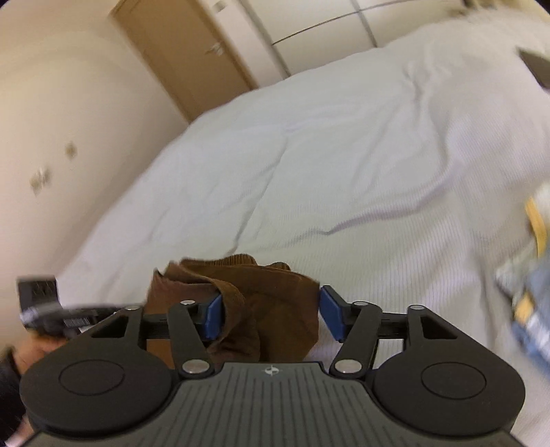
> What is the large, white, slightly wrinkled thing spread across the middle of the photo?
It is a white sheet or cloth cover.
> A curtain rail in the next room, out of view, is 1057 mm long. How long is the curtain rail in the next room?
The curtain rail is 1057 mm long.
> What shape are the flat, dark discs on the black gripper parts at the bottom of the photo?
They are round.
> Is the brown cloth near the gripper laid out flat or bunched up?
The brown cloth is bunched up.
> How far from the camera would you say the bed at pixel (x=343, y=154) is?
43.0 cm
